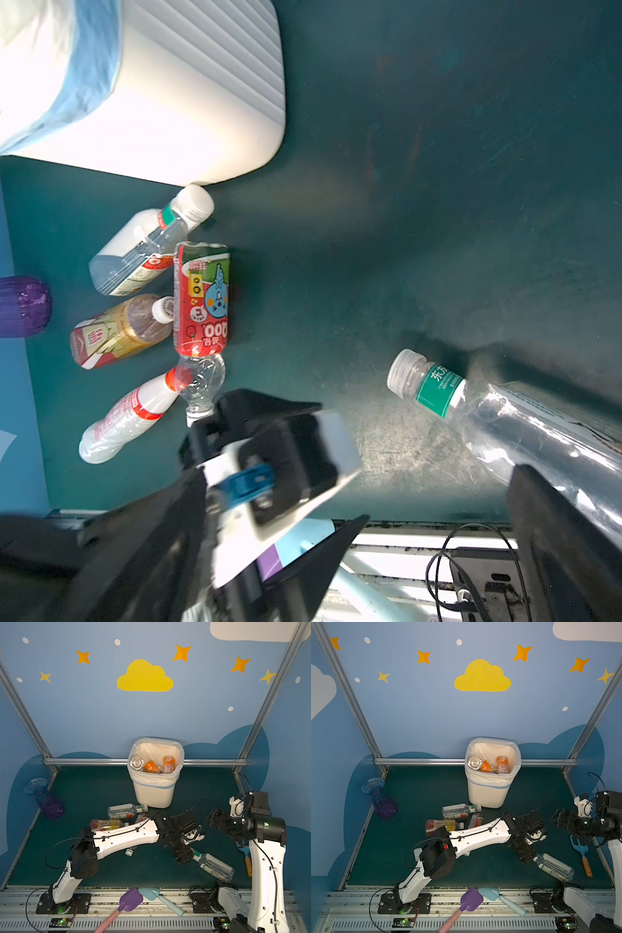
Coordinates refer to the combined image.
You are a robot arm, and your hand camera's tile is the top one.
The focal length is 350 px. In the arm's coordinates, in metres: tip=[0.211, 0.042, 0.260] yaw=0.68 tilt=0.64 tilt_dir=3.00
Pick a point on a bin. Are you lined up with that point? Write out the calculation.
Bin: at (197, 107)
Where the gripper would land if lowered vertically: (471, 342)
Offset right in the picture ≈ -0.203 m
Offset up in the picture ≈ 0.188 m
Picture right, in the arm's axes = (cos(yaw), sin(yaw)) = (cos(0.68), sin(0.68)) = (0.778, 0.629)
Picture up, in the arm's axes = (-sin(yaw), cos(yaw)) = (-0.629, 0.778)
Move = offset right · picture right + offset up · picture up = -0.203 · (0.778, 0.629) + 0.188 · (-0.629, 0.778) = (-0.276, 0.019) m
New position = tip + move = (0.211, 0.042) + (-0.276, 0.019) = (-0.065, 0.061) m
Length of the move = √((-0.276)² + 0.019²) = 0.277 m
Lined up (within 0.02 m)? 0.277 ≥ 0.02, so no
